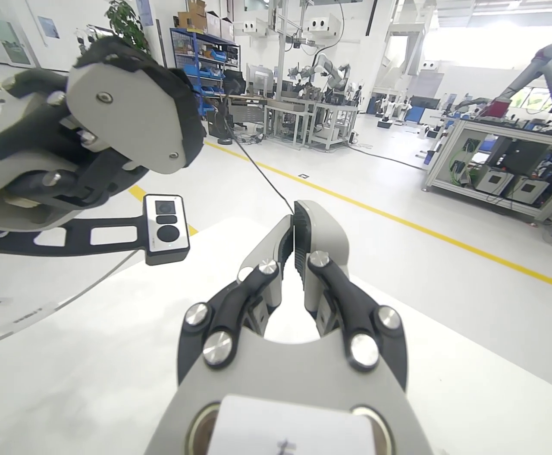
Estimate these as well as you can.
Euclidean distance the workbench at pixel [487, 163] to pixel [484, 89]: 4.08 meters
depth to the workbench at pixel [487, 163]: 2.47 meters
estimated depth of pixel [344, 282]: 0.08 meters
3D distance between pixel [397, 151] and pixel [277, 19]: 3.60 meters
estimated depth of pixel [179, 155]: 0.12 meters
